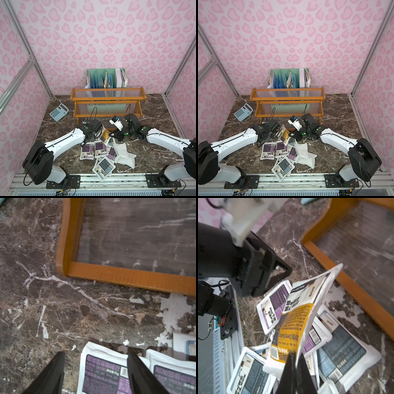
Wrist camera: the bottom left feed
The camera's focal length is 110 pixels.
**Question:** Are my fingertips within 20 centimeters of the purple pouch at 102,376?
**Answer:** Yes

